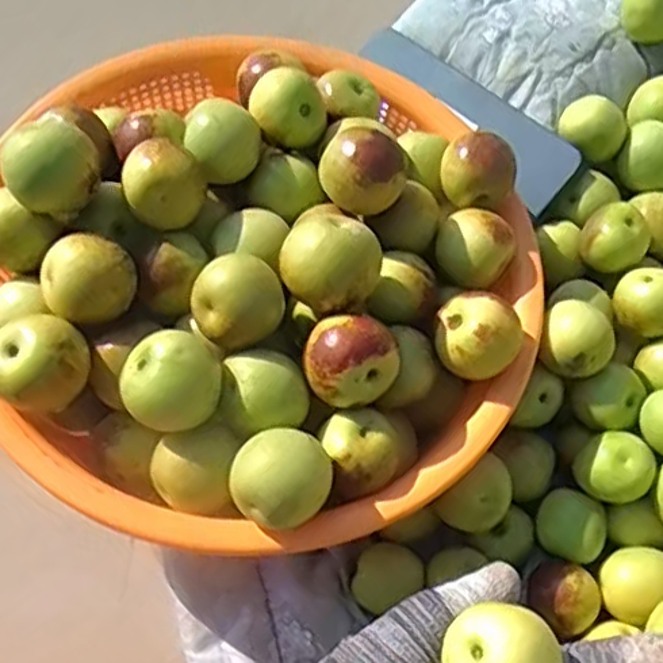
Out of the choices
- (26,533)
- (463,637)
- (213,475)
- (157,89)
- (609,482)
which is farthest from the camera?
(26,533)

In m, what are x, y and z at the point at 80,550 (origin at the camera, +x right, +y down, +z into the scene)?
(-0.250, 0.218, 0.823)

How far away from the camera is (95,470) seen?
0.353 m

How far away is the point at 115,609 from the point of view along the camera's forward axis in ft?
2.663

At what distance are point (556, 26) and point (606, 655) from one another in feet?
1.161

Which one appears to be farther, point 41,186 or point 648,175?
point 648,175

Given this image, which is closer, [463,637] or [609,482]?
[463,637]

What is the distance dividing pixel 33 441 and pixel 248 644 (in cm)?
13.0

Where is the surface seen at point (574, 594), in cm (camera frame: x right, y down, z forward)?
(11.1, 12.0, 36.8)

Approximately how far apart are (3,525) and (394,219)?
616 millimetres

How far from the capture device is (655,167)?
1.467 feet

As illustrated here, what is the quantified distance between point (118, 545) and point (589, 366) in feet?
1.928

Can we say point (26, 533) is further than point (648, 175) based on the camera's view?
Yes

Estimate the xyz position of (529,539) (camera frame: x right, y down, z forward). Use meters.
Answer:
(0.097, 0.102, 0.396)

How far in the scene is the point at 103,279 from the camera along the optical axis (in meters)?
0.335

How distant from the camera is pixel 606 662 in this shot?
27.8 centimetres

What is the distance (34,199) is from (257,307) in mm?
102

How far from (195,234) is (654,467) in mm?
237

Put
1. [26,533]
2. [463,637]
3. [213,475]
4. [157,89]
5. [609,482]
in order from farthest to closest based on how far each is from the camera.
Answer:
[26,533]
[157,89]
[609,482]
[213,475]
[463,637]

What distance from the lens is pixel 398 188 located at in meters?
0.365

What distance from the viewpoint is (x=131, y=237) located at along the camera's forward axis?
37.5 cm

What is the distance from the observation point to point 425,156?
0.410m

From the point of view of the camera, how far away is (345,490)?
33.1cm
